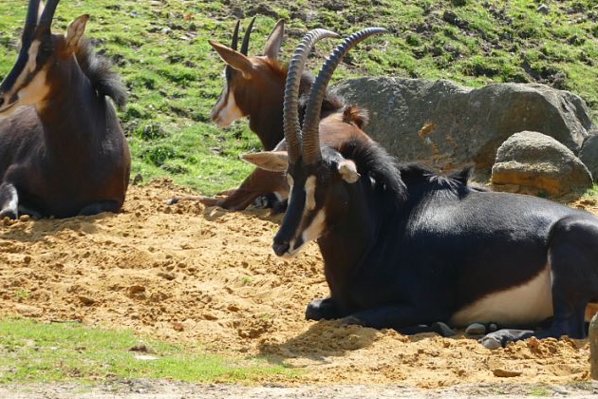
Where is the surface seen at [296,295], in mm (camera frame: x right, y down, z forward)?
(-18, 722, 19814)

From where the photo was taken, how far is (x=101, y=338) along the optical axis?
16642mm

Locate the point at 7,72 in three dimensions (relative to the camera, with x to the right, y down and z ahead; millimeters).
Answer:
(-3833, -1665, 34676)

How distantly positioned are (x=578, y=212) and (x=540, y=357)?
7.35 ft

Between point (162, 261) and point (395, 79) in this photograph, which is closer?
point (162, 261)

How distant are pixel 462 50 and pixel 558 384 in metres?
24.9

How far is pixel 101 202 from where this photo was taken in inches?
1004

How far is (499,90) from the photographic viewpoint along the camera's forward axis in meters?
29.6

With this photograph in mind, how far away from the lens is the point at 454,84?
1193 inches

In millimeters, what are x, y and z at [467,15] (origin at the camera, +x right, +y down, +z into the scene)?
(2558, -2790, 40277)

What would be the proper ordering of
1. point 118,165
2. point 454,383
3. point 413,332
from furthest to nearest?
point 118,165 → point 413,332 → point 454,383

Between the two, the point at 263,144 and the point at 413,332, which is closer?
the point at 413,332

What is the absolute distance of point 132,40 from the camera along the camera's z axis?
36716 mm

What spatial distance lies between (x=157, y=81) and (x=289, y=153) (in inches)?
660

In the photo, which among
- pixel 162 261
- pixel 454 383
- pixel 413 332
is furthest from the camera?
pixel 162 261

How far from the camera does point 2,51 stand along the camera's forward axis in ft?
117

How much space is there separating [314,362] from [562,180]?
12.0 m

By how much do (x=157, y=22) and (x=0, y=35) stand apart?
2.87 m

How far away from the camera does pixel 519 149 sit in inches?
1075

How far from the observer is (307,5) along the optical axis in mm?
39687

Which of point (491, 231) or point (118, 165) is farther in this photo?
point (118, 165)

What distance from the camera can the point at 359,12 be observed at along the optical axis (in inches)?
1552

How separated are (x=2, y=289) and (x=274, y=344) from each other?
3160mm
